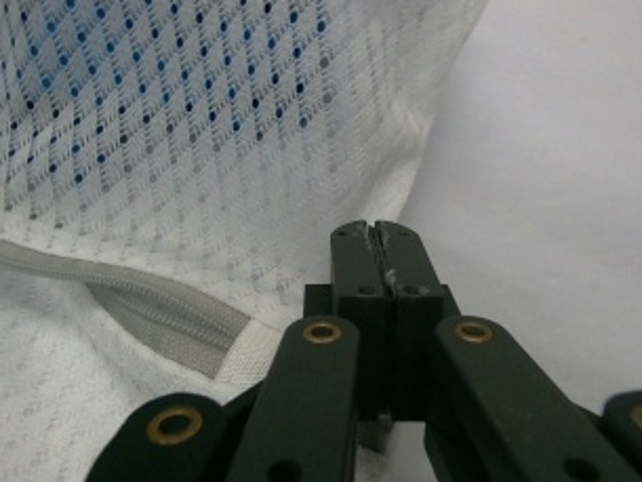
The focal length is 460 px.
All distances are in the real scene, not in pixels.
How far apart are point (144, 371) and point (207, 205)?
0.049m

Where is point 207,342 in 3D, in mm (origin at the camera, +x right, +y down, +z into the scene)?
(-30, 27, 124)

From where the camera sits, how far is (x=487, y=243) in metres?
0.131

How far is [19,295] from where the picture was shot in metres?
0.147

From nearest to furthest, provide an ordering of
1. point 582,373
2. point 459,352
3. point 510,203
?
point 459,352 < point 582,373 < point 510,203

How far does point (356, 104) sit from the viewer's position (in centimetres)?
11.6

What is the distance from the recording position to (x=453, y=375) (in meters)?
0.065

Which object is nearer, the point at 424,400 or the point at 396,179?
the point at 424,400

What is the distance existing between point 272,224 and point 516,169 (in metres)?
0.078

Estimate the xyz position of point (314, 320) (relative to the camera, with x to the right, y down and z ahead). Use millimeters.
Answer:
(-1, 13, 75)

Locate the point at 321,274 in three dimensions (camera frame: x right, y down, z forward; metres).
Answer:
(0.000, 0.009, 0.127)

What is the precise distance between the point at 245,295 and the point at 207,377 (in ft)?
0.079

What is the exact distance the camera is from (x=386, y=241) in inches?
3.89

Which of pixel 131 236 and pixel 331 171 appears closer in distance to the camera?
pixel 331 171

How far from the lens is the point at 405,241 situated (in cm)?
9.9

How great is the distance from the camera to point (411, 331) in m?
0.078

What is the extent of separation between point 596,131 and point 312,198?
97 millimetres

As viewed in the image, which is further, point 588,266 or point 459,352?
point 588,266

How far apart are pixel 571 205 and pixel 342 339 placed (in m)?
0.099

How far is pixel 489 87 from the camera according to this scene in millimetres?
157

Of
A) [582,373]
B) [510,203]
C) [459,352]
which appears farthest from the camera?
[510,203]

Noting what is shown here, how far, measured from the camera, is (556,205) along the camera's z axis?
0.440ft

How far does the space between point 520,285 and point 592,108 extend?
0.233 ft
